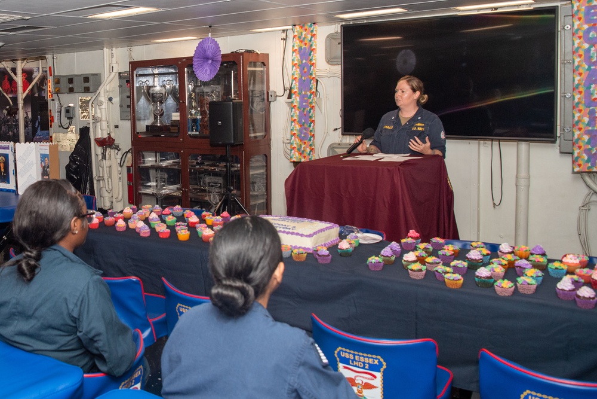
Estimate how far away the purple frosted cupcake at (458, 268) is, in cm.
245.9
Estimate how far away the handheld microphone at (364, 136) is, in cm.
473.4
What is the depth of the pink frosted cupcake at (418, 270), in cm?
243.0
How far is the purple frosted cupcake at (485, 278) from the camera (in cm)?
230.9
